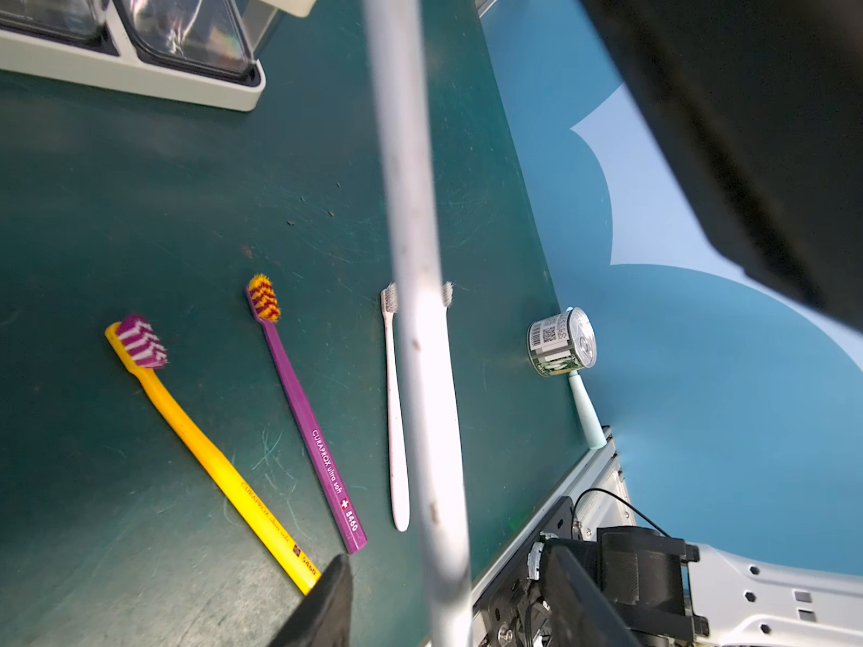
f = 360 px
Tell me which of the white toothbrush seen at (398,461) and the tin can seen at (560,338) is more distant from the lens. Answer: the tin can
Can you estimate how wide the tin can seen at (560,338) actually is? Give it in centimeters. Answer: approx. 9 cm
